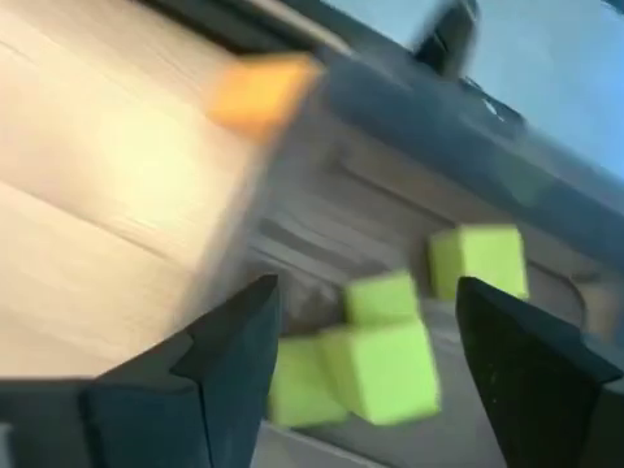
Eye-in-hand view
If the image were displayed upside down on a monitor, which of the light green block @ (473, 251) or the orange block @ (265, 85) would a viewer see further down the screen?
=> The orange block
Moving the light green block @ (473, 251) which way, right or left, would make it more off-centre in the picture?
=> Right
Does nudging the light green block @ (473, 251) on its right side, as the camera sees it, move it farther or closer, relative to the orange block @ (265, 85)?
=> Closer
